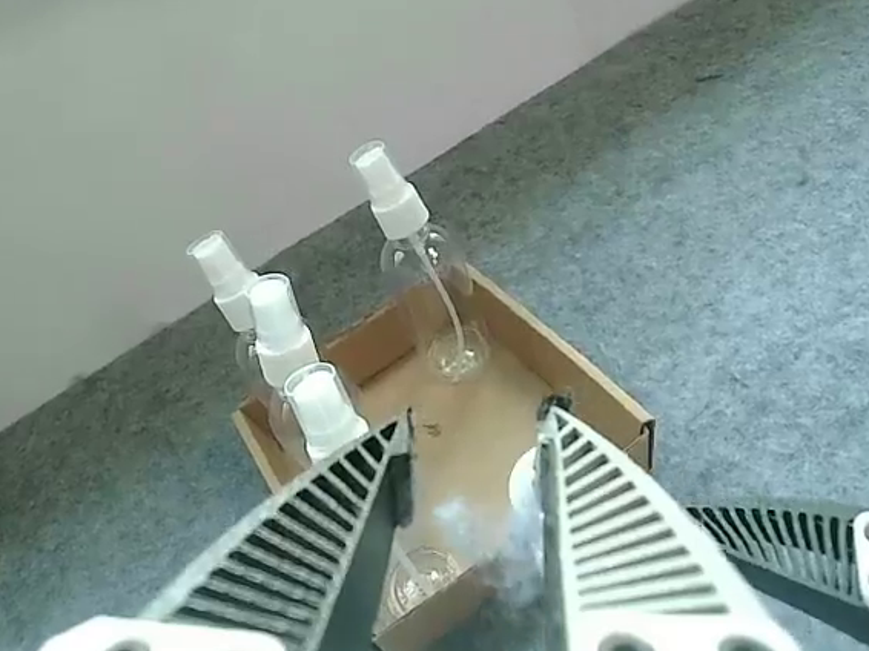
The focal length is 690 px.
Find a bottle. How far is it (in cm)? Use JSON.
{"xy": [422, 263], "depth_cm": 33.4}
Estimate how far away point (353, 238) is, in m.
0.501
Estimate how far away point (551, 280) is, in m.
0.424
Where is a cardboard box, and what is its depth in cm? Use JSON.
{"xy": [478, 427], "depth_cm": 36.4}
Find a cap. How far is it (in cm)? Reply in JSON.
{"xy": [398, 209], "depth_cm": 30.8}
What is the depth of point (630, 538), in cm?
9.6
